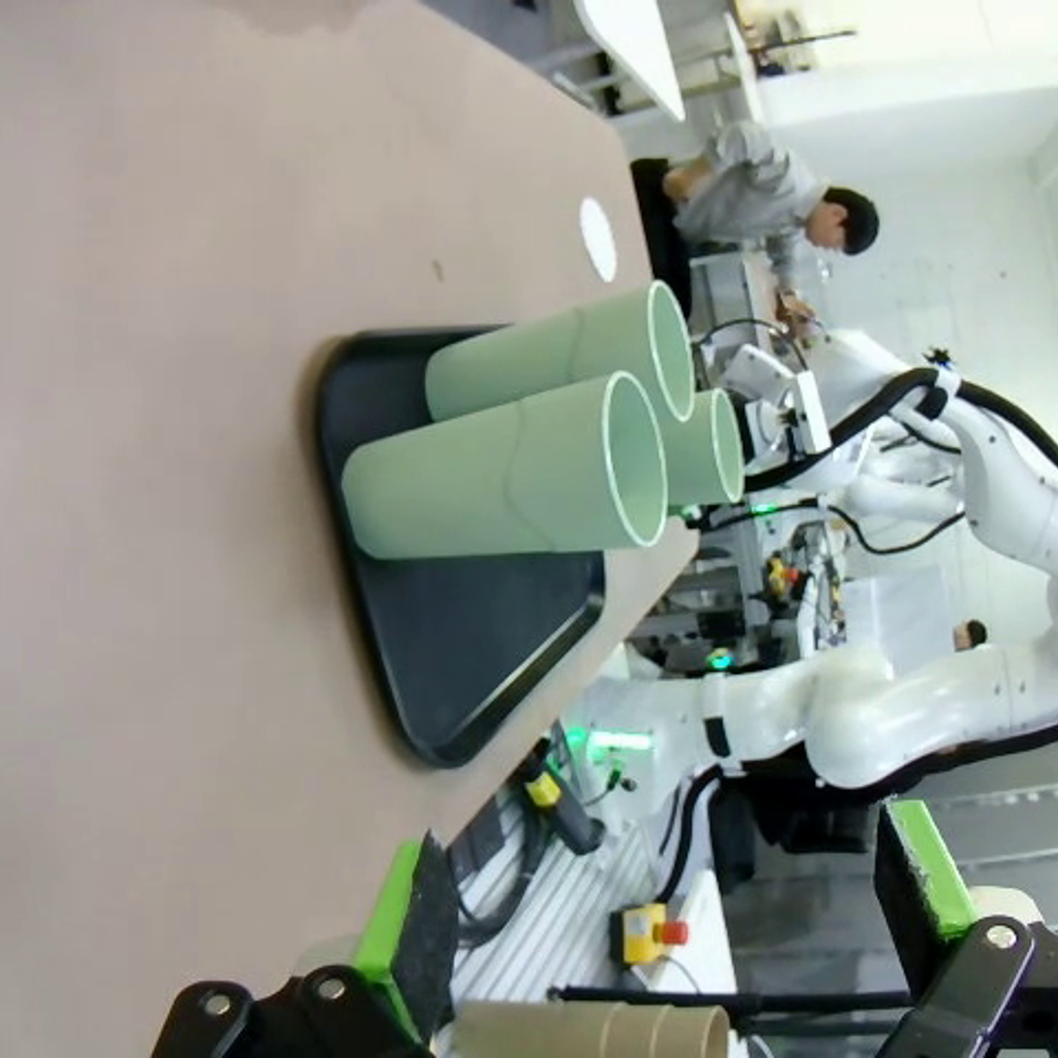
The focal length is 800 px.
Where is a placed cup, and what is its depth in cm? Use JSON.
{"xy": [560, 468], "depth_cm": 35.5}
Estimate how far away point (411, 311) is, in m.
0.499
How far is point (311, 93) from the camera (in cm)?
40.7
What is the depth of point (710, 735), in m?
0.954
